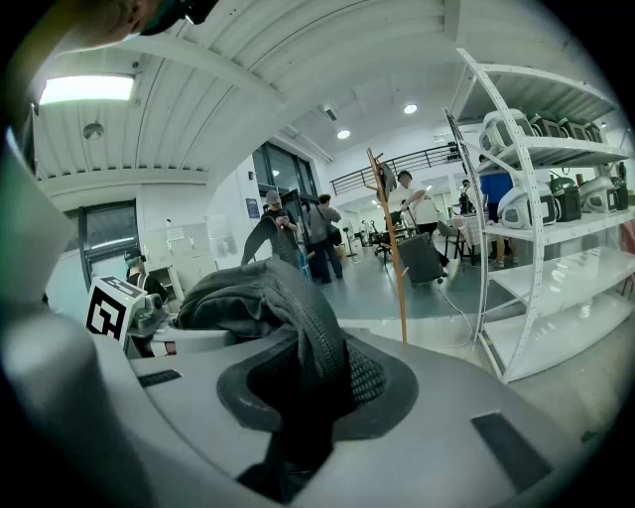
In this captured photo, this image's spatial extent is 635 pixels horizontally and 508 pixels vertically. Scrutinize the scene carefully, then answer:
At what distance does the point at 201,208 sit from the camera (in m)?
2.105

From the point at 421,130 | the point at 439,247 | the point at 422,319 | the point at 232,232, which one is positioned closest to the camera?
the point at 422,319

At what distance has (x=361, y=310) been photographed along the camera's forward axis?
69.08 inches

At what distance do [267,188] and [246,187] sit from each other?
0.854 meters

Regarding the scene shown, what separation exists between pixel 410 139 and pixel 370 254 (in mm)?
5277

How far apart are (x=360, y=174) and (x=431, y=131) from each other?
3.693 metres

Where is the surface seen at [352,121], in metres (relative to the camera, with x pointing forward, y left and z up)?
(4.479, -1.222, 4.958)

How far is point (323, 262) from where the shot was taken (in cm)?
340.8

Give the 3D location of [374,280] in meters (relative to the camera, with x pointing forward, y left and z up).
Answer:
(2.592, -0.982, -0.486)

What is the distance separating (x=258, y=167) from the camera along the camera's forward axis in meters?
3.825

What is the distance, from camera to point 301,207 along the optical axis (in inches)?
158.37

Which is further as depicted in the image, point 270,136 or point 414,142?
point 414,142

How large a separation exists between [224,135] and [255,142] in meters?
0.425

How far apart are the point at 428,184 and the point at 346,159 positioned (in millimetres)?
3737

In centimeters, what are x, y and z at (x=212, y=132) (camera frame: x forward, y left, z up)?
(134.6, 136.6, 154.2)

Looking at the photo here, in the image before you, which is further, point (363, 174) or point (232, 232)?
point (363, 174)

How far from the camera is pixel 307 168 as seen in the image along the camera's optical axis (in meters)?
5.778

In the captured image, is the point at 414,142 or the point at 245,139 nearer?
the point at 245,139

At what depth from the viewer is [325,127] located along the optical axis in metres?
4.574

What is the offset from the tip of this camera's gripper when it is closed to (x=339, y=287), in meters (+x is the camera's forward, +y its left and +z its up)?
(2.645, -0.376, -0.582)

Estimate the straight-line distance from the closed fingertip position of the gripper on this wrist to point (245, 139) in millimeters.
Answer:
2343

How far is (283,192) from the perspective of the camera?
4.243m

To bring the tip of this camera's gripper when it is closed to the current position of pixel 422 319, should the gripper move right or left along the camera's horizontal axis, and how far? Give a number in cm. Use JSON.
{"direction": "right", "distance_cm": 96.4}

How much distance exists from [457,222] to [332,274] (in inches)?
112.11

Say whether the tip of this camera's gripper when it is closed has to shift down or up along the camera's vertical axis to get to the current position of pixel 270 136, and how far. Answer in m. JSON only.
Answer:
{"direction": "up", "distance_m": 1.557}

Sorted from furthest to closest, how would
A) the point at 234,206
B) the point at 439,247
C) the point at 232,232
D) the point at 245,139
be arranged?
the point at 439,247
the point at 234,206
the point at 232,232
the point at 245,139

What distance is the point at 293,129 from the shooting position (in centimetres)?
407.0
